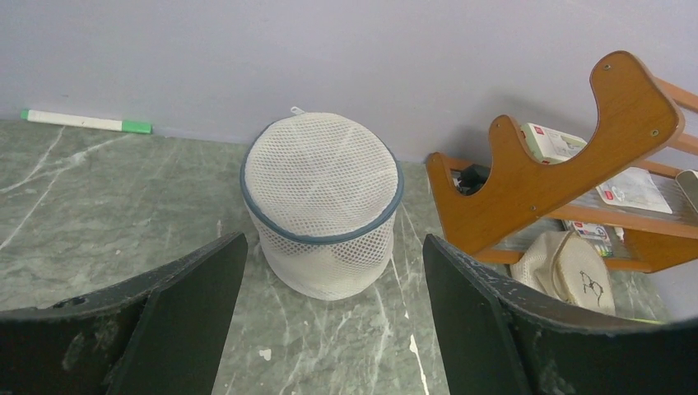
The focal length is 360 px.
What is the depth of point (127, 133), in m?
0.421
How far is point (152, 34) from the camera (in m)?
0.346
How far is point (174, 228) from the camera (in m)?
0.386
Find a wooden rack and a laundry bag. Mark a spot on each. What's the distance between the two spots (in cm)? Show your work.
Wooden rack: at (532, 189), depth ≈ 40.9 cm
Laundry bag: at (321, 173), depth ≈ 36.6 cm
Difference across the image ≈ 24.1 cm
Depth difference = 40.9 − 36.6 = 4.3 cm
Straight-line distance = √(difference across the image² + depth difference²) = √(24.1² + 4.3²) = 24.5 cm
